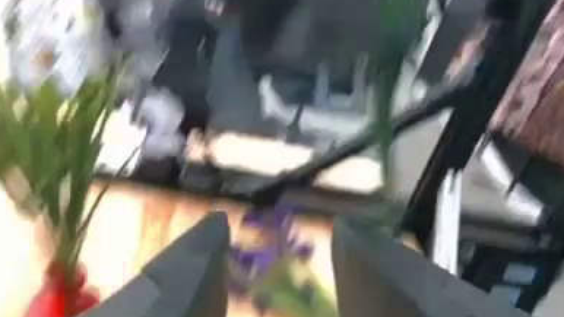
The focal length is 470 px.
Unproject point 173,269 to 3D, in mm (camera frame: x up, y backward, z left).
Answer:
(-18, -74, 17)

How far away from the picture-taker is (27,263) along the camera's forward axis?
45.7 centimetres

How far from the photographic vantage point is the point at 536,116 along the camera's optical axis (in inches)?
105.22

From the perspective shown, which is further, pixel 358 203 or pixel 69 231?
pixel 358 203

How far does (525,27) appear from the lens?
1.736 ft

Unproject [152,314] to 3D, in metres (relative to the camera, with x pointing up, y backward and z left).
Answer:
(-0.020, -0.060, 0.017)

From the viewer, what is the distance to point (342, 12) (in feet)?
0.500

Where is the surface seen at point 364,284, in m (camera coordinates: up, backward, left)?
(-0.022, -0.086, -0.014)

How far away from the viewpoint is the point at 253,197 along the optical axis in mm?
616

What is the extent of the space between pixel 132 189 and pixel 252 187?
0.156 metres

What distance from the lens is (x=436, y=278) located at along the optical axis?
75mm

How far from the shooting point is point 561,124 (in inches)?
97.39

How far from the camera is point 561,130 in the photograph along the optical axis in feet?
8.086

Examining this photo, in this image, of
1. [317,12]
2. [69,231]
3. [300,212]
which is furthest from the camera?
[300,212]

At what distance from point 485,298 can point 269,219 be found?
52.6 cm

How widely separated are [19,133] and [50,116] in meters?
0.019

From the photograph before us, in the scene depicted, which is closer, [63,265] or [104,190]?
[63,265]

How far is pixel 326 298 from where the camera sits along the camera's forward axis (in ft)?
1.691

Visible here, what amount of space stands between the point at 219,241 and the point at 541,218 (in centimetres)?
79.0

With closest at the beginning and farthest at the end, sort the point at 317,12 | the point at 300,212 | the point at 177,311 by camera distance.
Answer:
the point at 177,311
the point at 317,12
the point at 300,212

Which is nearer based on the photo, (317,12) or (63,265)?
(317,12)

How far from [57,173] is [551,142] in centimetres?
270.0

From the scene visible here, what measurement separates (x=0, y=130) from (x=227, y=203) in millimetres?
403
